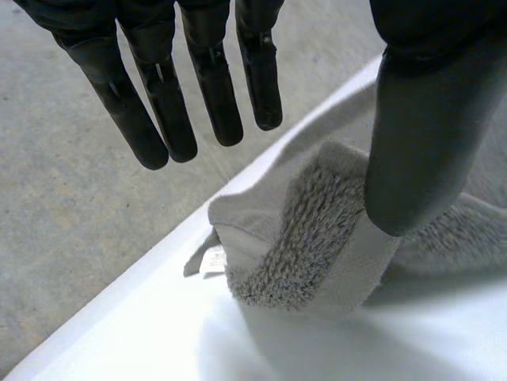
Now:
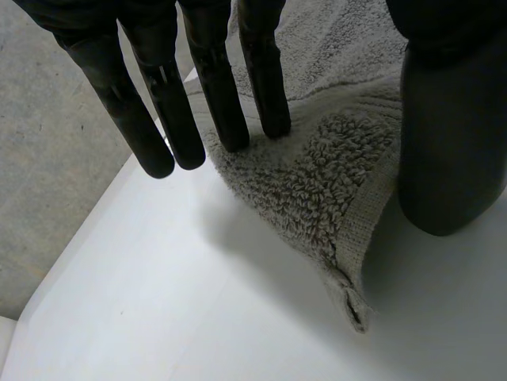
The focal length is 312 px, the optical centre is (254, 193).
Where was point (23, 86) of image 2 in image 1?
[91, 162]
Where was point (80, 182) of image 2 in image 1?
[108, 255]
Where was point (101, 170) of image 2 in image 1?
[131, 248]
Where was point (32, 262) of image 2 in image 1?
[35, 325]
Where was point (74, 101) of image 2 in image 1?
[128, 182]
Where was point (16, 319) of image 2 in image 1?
out of view
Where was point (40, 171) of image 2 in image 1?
[76, 238]
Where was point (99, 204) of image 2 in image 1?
[118, 281]
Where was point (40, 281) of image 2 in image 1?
[34, 348]
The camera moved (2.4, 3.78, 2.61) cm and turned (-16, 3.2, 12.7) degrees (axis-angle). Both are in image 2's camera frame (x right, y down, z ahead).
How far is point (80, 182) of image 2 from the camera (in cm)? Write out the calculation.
Match in image 1: (108, 255)
Lens distortion: small
With the camera's turn undone = (108, 255) rotated by (16, -3.2, -12.7) degrees = (99, 201)
Disparity in x = 99 - 80 = 19 px
Pixels from centre = 99 - 254 = -155 px
Depth = (focal length · move right - pixels from centre · move ahead) / disparity = (312 · 2.4 - (-155) · 2.61) / 19 = (748.8 - (-404.55)) / 19 = 1153.35 / 19 = 60.7 cm
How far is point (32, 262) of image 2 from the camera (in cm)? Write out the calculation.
Match in image 1: (35, 325)
Lens distortion: small
With the camera's turn undone = (35, 325) rotated by (16, -3.2, -12.7) degrees = (54, 277)
Disparity in x = 54 - 32 = 22 px
Pixels from centre = 54 - 254 = -200 px
Depth = (focal length · move right - pixels from centre · move ahead) / disparity = (312 · 2.4 - (-200) · 2.61) / 22 = (748.8 - (-522)) / 22 = 1270.8 / 22 = 57.8 cm
